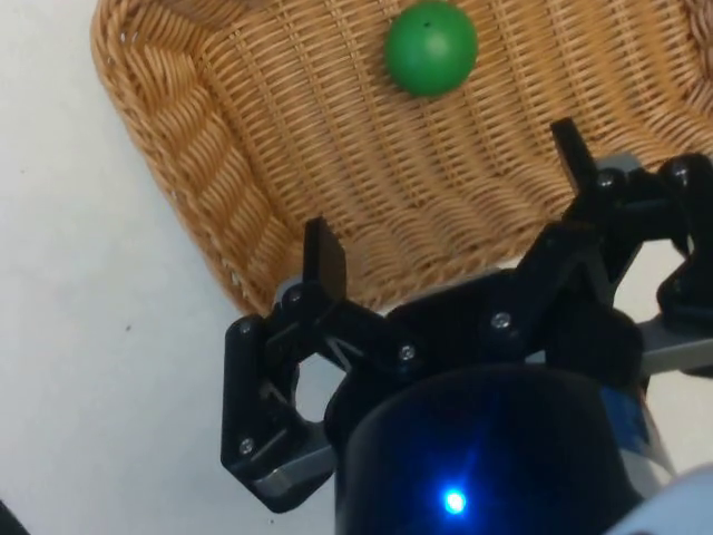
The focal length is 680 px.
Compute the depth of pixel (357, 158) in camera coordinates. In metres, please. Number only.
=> 0.370
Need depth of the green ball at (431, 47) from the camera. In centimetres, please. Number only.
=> 33.0
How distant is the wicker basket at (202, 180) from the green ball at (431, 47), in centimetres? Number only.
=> 13.0
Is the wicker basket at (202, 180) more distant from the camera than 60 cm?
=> No.
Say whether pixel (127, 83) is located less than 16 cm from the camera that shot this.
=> No.
